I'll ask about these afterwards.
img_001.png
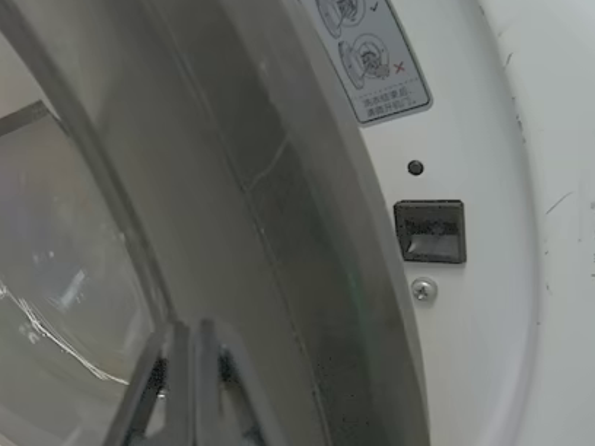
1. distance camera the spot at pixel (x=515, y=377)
It's roughly 25.9 cm from the lens.
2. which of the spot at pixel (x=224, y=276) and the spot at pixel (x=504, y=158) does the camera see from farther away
That would be the spot at pixel (x=504, y=158).
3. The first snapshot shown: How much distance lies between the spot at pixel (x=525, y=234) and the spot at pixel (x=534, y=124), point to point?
Looks like 3.9 cm.
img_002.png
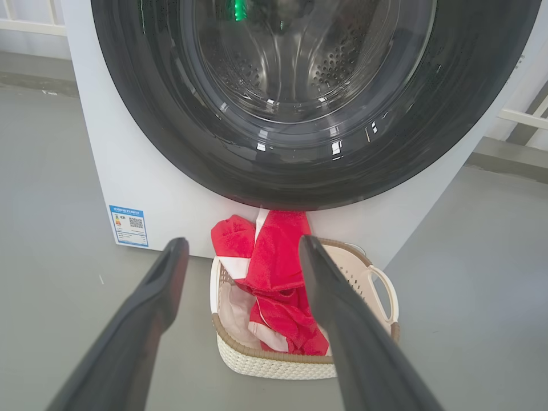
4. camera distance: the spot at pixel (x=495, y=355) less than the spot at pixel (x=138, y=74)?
No.
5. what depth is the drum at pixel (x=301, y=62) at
Depth: 40.9 cm.
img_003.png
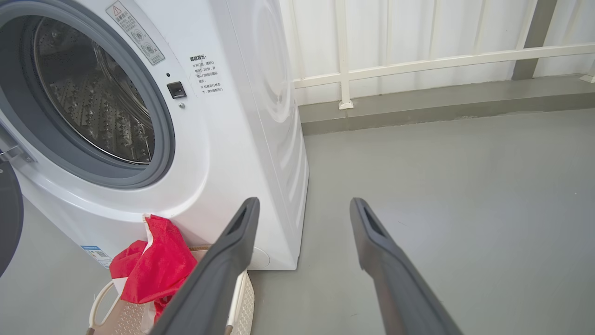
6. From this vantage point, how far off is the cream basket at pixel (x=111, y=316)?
Roughly 46.1 cm from the viewpoint.
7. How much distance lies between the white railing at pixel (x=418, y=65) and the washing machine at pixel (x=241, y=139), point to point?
My estimate is 115.8 cm.
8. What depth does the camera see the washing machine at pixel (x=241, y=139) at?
35.5 cm.
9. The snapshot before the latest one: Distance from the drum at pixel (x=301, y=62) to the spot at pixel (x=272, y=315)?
Close to 40.3 cm.
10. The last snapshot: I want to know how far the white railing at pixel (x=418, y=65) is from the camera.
Somewhere near 112.2 cm.
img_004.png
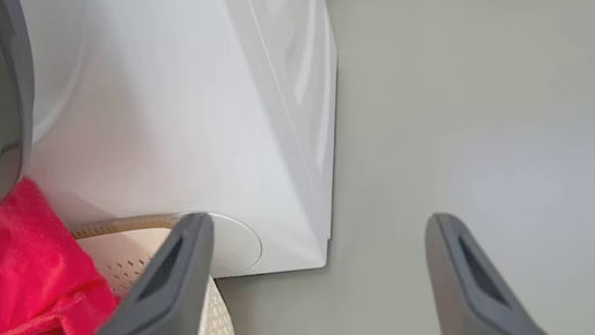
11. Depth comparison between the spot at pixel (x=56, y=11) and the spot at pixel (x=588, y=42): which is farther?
The spot at pixel (x=588, y=42) is the more distant one.
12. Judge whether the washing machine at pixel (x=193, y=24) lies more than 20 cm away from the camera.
Yes.
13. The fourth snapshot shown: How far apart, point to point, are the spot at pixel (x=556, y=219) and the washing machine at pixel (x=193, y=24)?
Roughly 43.2 cm.
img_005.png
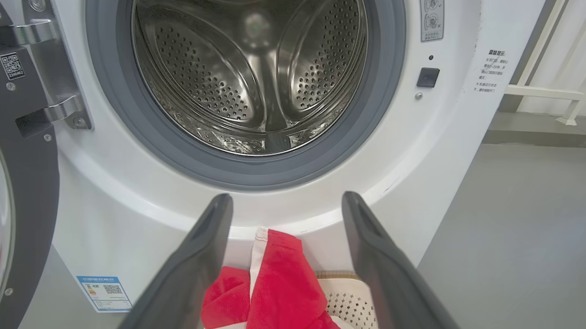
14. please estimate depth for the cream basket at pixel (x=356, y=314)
48.9 cm or so.
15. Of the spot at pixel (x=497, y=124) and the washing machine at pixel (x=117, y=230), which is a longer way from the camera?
The farther one is the spot at pixel (x=497, y=124).
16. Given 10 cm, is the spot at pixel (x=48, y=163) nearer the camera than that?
No.
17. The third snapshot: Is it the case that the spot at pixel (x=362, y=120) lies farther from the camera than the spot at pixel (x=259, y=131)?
Yes.
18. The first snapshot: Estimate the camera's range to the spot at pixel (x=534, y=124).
Approximately 21.9 cm.
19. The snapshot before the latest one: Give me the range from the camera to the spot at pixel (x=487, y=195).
Depth: 62.3 cm.
